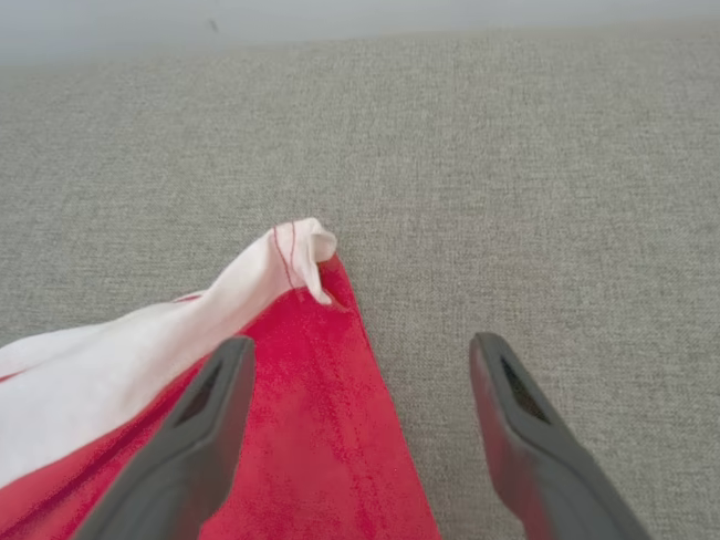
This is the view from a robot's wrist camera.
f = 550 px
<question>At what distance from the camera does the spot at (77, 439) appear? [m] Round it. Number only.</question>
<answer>0.15</answer>
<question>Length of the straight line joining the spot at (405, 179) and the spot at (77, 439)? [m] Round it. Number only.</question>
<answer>0.14</answer>
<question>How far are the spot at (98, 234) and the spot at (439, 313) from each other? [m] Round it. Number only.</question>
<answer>0.14</answer>
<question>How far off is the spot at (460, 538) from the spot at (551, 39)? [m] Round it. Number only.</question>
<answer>0.23</answer>
